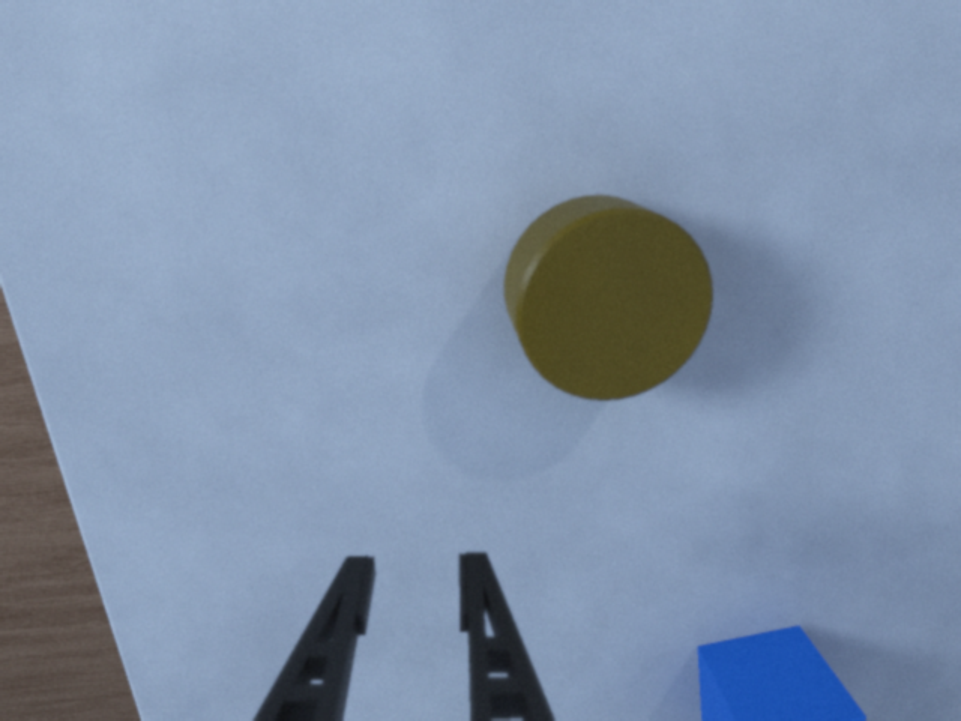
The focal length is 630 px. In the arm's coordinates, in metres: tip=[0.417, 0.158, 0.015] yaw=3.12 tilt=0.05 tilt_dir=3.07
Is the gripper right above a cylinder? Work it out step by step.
Cylinder: at (607, 296)
Where the gripper would land: (418, 433)
Gap right in the image ≈ 0.049 m
Gap up in the image ≈ 0.050 m
Image right, in the arm's axes = (cos(yaw), sin(yaw)) = (cos(3.12), sin(3.12)) = (-1.000, 0.022)
Image up, in the arm's axes = (-sin(yaw), cos(yaw)) = (-0.022, -1.000)
Move = gap right × image right + gap up × image up = 0.049 × (-1.000, 0.022) + 0.050 × (-0.022, -1.000) = (-0.050, -0.049) m
New position = tip + move = (0.417, 0.158) + (-0.050, -0.049) = (0.367, 0.109) m
Distance to move = √((-0.050)² + (-0.049)²) = 0.070 m
Lined up (within 0.02 m)? 0.070 ≥ 0.02, so no
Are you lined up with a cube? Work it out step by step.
Cube: at (771, 681)
Where the gripper would land: (418, 433)
Gap right in the image ≈ 0.119 m
Gap up in the image ≈ -0.091 m
Image right, in the arm's axes = (cos(yaw), sin(yaw)) = (cos(3.12), sin(3.12)) = (-1.000, 0.022)
Image up, in the arm's axes = (-sin(yaw), cos(yaw)) = (-0.022, -1.000)
Move = gap right × image right + gap up × image up = 0.119 × (-1.000, 0.022) + (-0.091) × (-0.022, -1.000) = (-0.117, 0.094) m
New position = tip + move = (0.417, 0.158) + (-0.117, 0.094) = (0.300, 0.252) m
Distance to move = √((-0.117)² + 0.094²) = 0.150 m
Lined up (within 0.02 m)? 0.150 ≥ 0.02, so no
